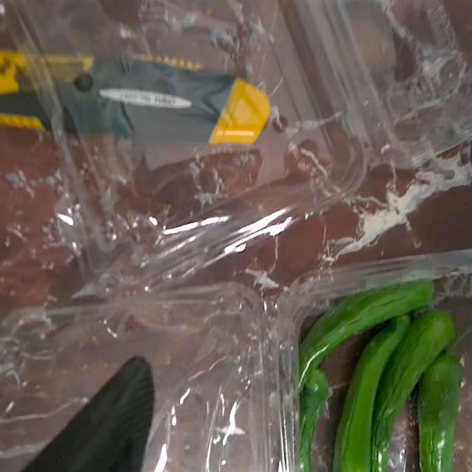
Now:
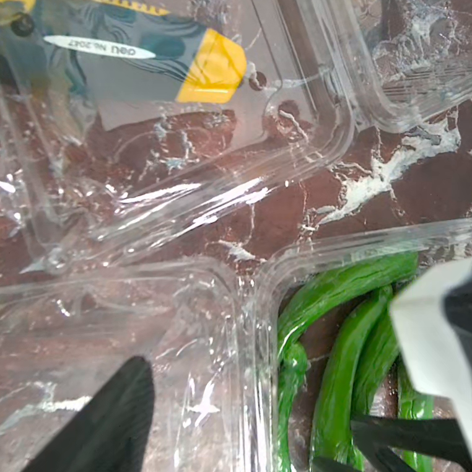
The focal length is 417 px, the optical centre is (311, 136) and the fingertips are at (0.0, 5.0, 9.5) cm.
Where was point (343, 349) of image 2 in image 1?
[363, 377]
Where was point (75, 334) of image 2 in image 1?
[118, 354]
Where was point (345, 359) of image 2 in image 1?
[364, 386]
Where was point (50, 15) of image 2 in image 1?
[105, 72]
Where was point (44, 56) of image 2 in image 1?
[98, 107]
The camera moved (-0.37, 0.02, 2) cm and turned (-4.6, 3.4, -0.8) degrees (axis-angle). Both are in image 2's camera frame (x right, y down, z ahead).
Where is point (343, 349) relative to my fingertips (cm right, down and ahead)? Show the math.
In image 1: (363, 377)
Lens distortion: small, but non-square pixels can throw off triangulation
Depth by eye ≈ 21.5 cm
Right of the camera ≈ 1.7 cm
Down from the camera ≈ 10.3 cm
Offset = (right, down, depth) - fingertips = (1.7, 10.3, 21.5) - (0.0, 5.0, 9.5) = (1.7, 5.3, 12.0) cm
Between the fingers? no
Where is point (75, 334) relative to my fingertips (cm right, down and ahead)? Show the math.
In image 1: (118, 354)
Lens distortion: small, but non-square pixels can throw off triangulation
Depth by eye ≈ 17.0 cm
Right of the camera ≈ -9.6 cm
Down from the camera ≈ 7.6 cm
Offset = (right, down, depth) - fingertips = (-9.6, 7.6, 17.0) - (0.0, 5.0, 9.5) = (-9.6, 2.6, 7.5) cm
Between the fingers? no
